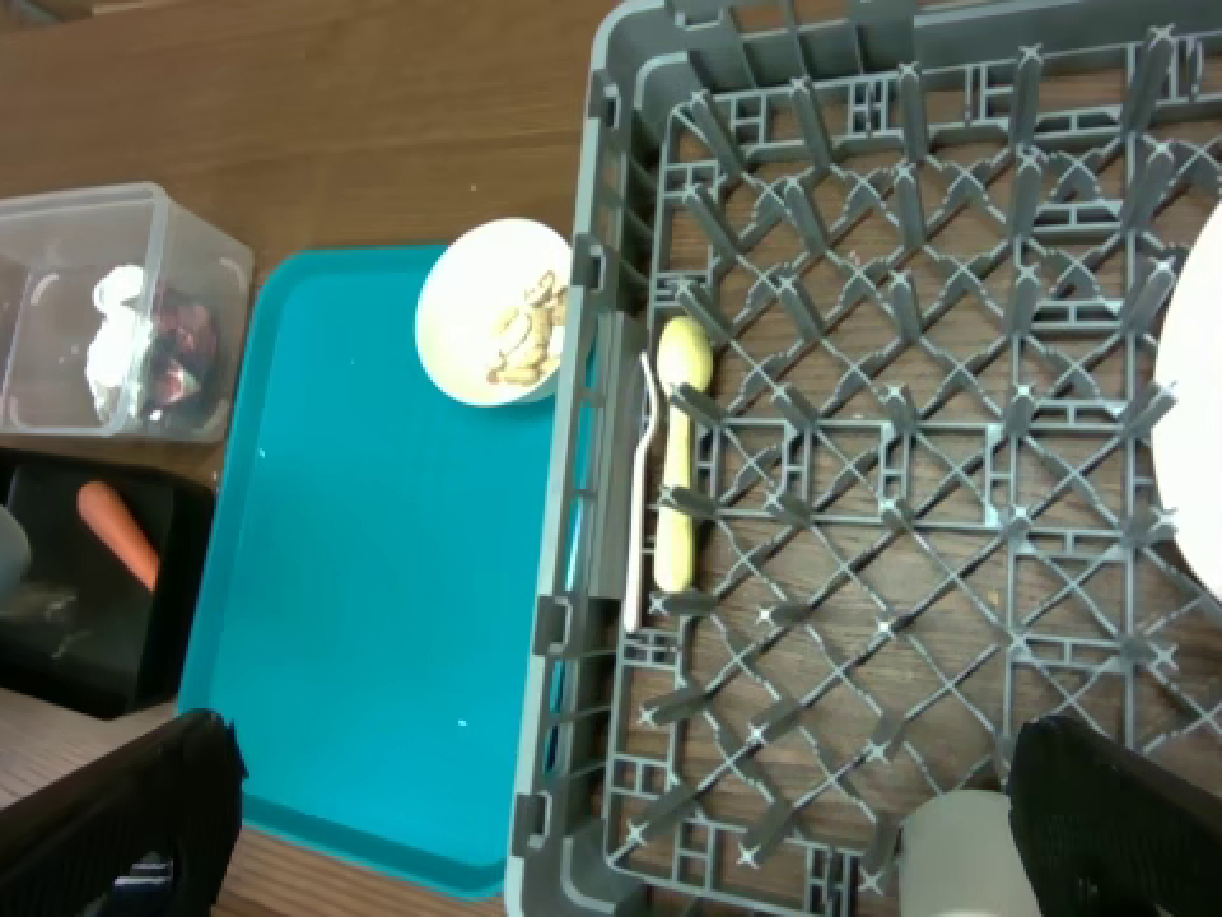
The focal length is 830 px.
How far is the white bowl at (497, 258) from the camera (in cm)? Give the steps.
Real span ≈ 12.3 cm
Edge pixels: (479, 406), (501, 219)
Span in the image = √((501 - 479)² + (406 - 219)²) = 188 px
Depth = focal length · real span / span in the image = 830 · 12.3 / 188 = 54.3 cm
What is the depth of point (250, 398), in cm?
63.0
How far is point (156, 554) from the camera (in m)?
0.633
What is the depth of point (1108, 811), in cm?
7.7
